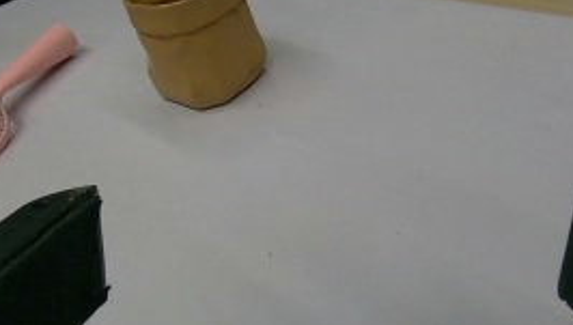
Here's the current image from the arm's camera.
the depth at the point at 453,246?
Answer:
0.208 m
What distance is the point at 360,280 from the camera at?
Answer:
0.203 m
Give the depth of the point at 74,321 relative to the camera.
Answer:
0.079 m
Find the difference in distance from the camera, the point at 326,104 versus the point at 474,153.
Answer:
0.058 m
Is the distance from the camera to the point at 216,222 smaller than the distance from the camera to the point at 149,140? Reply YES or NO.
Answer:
YES
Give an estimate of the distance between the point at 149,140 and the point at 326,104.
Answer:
0.119 m
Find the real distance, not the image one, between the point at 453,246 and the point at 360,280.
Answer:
0.045 m
